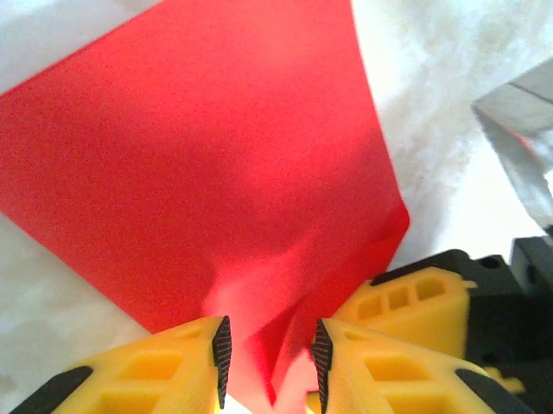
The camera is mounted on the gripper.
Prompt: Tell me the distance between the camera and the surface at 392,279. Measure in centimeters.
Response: approx. 13.6 centimetres

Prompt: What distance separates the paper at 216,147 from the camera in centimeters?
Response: approx. 8.6 centimetres

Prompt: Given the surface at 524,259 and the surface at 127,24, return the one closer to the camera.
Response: the surface at 127,24

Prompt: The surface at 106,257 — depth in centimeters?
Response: approx. 7.8 centimetres

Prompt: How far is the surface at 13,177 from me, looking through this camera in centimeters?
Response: approx. 6.4 centimetres

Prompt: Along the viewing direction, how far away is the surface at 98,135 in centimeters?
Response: approx. 7.0 centimetres

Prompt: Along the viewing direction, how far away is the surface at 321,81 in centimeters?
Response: approx. 10.0 centimetres

